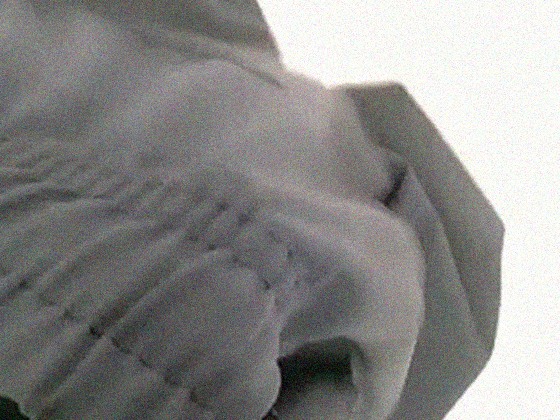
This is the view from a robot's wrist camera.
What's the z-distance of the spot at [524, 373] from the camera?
475 millimeters

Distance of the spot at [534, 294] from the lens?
480 millimeters

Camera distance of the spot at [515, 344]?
477 millimeters

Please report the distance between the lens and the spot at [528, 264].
481 millimeters

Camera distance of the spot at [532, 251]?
482 millimeters

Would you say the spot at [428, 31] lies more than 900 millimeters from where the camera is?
No

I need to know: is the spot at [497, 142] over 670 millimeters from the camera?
No

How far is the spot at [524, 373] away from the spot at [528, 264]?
59 millimeters

